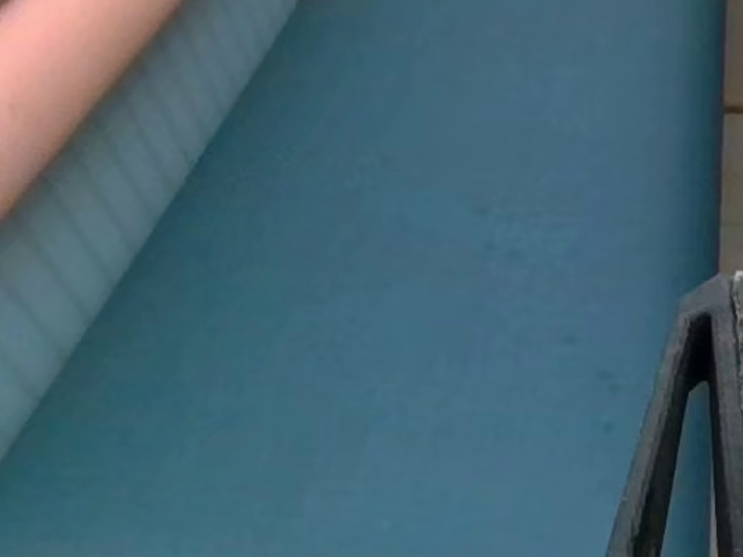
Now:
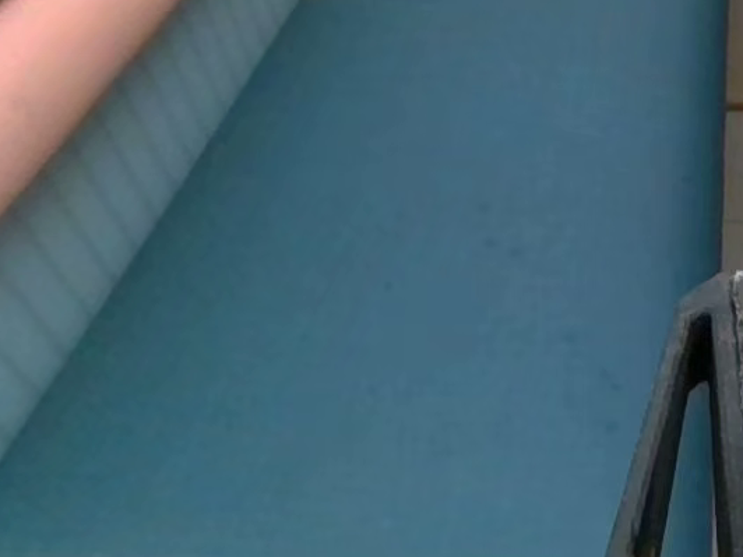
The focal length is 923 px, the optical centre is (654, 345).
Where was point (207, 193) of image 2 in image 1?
[206, 196]
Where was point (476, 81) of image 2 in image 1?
[474, 84]
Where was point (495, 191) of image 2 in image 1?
[493, 194]
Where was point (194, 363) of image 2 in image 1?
[193, 365]
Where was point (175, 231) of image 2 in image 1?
[174, 233]
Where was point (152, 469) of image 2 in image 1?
[152, 471]
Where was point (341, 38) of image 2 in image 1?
[339, 41]
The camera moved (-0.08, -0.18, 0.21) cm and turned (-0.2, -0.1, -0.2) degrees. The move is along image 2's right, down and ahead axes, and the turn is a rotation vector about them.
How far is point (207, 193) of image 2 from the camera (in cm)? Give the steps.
In image 1: (206, 196)
Lens distortion: small
Corrected for the turn = (206, 196) rotated by (0.2, 0.1, 0.2) degrees = (208, 191)
Disparity in y = 191 - 193 = -2 px, too small to triangulate
Estimated depth ≈ 83.9 cm
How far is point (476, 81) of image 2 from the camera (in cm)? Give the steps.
In image 1: (474, 84)
Lens distortion: small
Corrected for the turn = (474, 84) rotated by (0.2, 0.1, 0.2) degrees = (476, 80)
Disparity in y = 80 - 81 = -1 px, too small to triangulate
Estimated depth ≈ 94.3 cm
